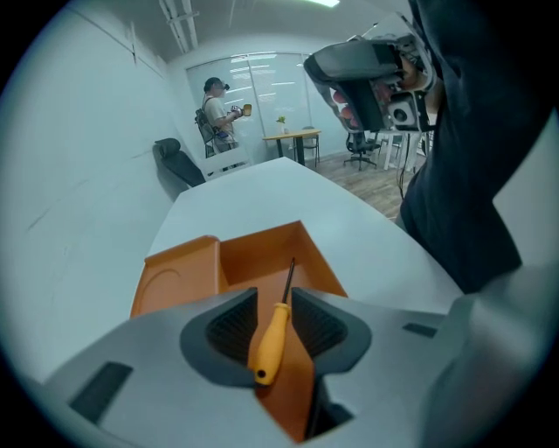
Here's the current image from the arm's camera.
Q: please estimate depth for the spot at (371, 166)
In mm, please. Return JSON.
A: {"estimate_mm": 2032}
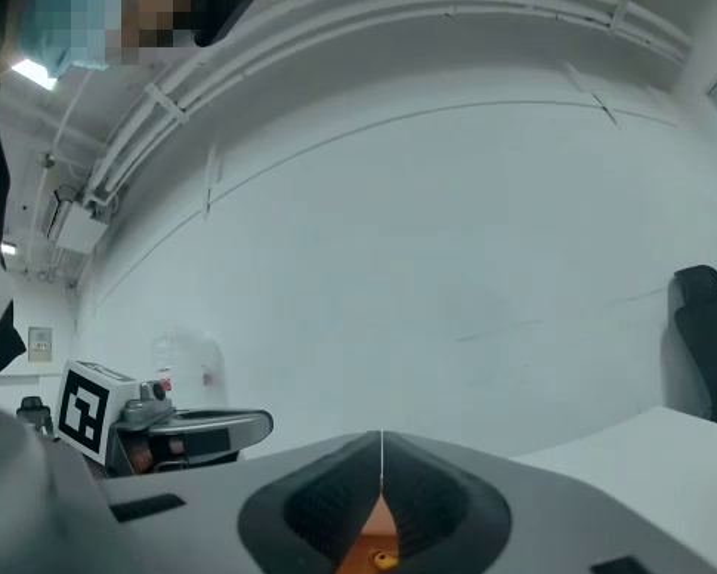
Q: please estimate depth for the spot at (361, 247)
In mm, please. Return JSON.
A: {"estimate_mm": 873}
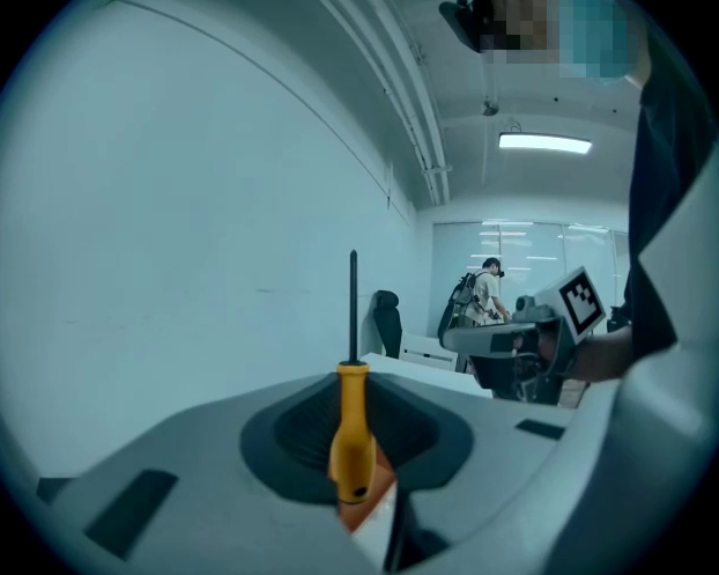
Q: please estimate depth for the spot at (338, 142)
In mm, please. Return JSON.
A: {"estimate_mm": 969}
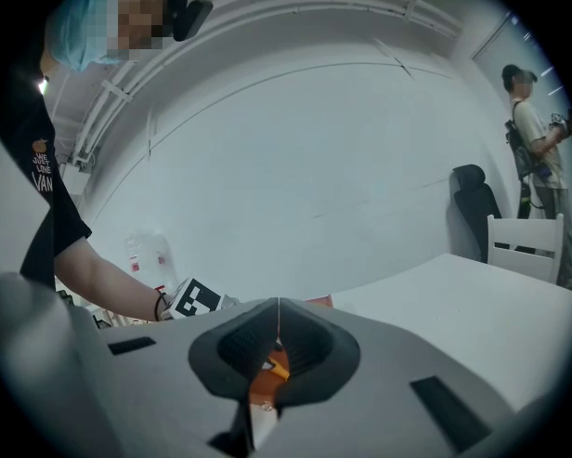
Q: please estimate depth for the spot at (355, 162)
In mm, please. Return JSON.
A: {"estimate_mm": 684}
